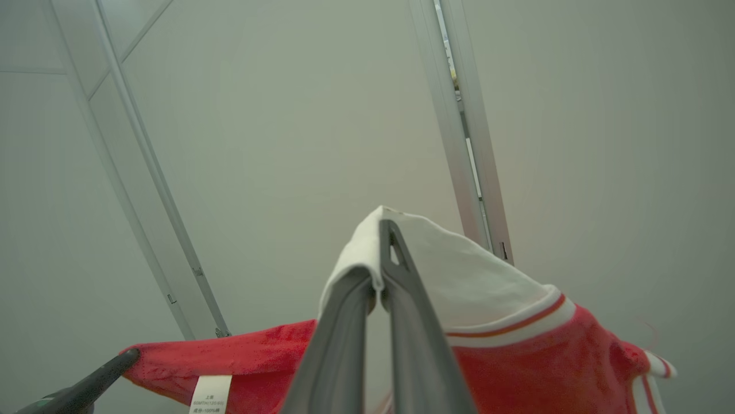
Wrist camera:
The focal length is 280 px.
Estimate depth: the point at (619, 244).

39.6 cm

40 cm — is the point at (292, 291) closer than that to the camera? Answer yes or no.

No

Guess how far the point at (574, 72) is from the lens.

38.3 cm

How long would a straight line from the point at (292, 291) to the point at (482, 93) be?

59.6 cm

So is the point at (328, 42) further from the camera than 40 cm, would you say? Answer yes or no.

Yes

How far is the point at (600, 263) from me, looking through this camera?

41.1 cm

